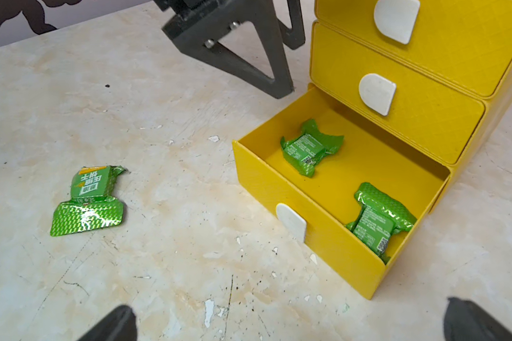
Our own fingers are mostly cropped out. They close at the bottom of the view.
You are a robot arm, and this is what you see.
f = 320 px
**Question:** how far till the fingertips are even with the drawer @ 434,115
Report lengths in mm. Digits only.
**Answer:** 209

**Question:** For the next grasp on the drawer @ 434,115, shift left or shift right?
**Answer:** right

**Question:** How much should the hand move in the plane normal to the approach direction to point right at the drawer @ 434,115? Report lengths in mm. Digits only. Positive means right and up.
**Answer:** 126, -26

